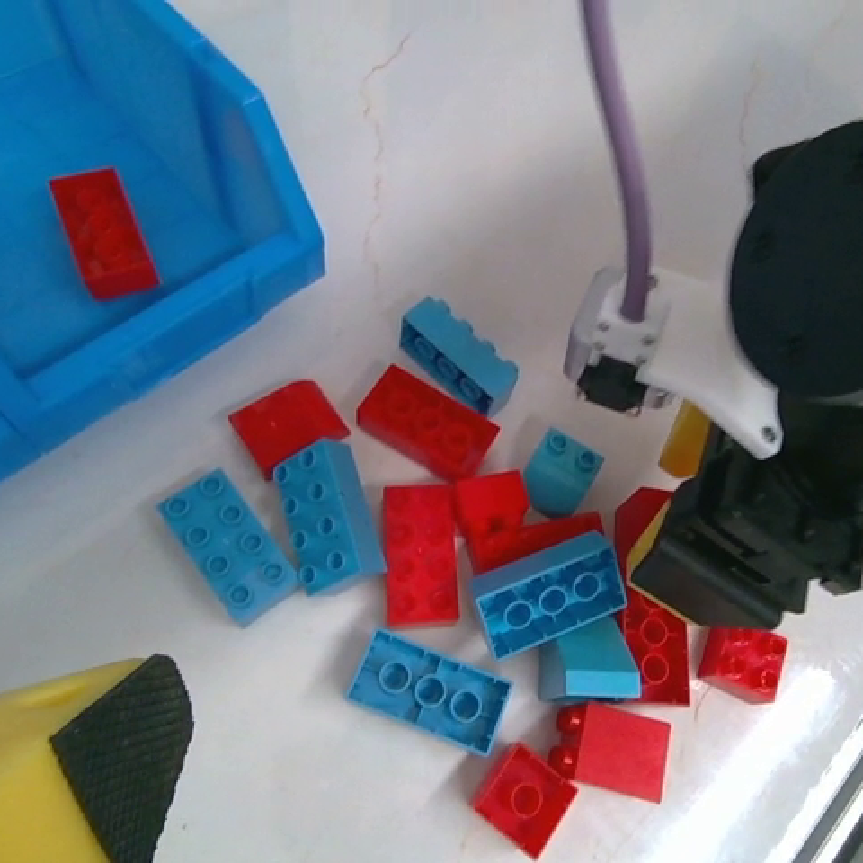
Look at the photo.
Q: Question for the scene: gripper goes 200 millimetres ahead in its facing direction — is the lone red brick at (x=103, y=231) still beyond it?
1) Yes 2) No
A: 1) Yes
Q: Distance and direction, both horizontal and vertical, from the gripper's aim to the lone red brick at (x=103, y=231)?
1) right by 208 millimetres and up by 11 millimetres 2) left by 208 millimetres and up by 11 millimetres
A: 2) left by 208 millimetres and up by 11 millimetres
